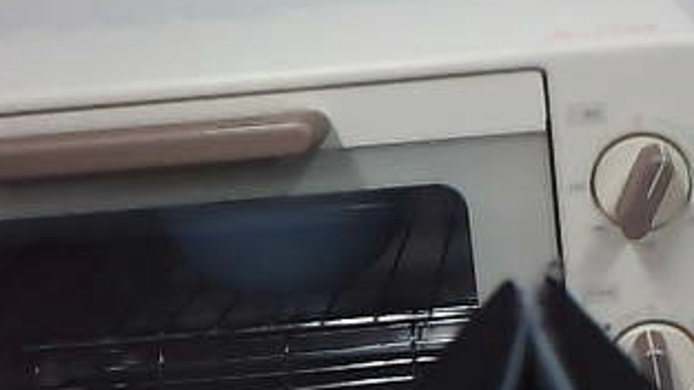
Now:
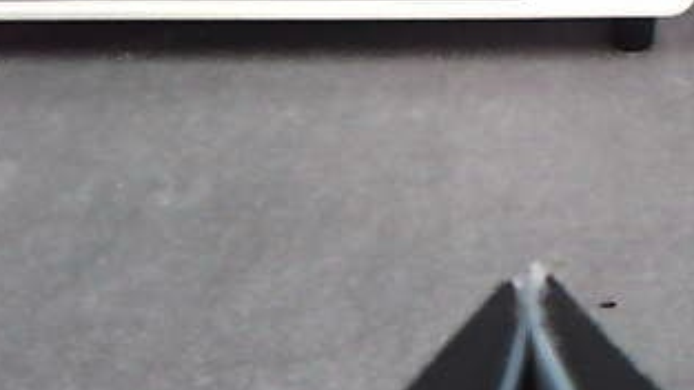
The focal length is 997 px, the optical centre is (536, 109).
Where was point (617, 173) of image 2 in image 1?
out of view
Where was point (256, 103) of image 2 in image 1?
out of view
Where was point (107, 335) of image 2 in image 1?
out of view
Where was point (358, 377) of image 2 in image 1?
out of view
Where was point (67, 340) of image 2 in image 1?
out of view
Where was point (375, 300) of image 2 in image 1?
out of view
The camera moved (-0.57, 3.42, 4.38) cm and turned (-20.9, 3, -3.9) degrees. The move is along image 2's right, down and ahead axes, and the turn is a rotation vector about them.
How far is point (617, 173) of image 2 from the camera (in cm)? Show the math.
Match in image 1: out of view, so can't triangulate
Depth ≈ 34.4 cm
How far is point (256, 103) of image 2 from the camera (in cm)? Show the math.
Match in image 1: out of view, so can't triangulate
Depth ≈ 37.5 cm
